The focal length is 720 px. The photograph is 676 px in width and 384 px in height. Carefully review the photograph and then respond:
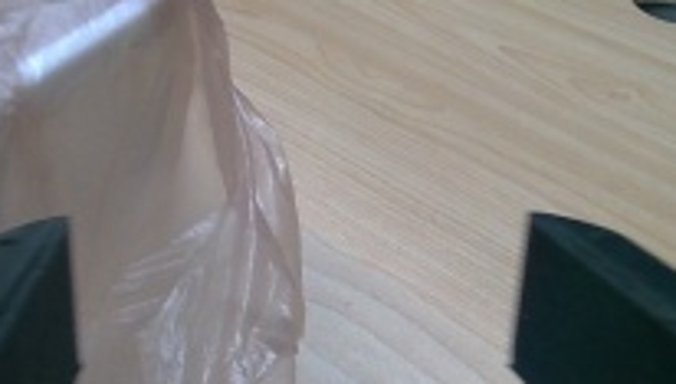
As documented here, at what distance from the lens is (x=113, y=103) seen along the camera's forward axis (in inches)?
4.64

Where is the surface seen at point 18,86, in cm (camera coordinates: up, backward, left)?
(1.6, -10.2, 4.8)

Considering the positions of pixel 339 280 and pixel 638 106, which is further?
pixel 638 106

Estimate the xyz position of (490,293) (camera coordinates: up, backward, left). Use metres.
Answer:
(-0.038, -0.274, -0.055)

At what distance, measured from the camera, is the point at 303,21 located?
1.290 ft

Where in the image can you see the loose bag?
[208, 257]

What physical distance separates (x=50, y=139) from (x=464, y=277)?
197 millimetres

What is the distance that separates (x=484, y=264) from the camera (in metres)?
0.284

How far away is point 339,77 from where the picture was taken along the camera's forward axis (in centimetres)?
36.0

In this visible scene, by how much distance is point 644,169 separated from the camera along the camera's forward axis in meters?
0.324

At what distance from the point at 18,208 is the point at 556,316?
72 millimetres

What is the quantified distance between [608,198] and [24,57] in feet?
0.859

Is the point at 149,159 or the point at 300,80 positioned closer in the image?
the point at 149,159

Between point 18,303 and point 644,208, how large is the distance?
284mm

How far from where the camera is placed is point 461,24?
39.5 centimetres

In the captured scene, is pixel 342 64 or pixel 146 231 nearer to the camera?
pixel 146 231

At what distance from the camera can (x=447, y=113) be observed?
34.5 centimetres

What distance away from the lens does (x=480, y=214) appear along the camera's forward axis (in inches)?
11.87
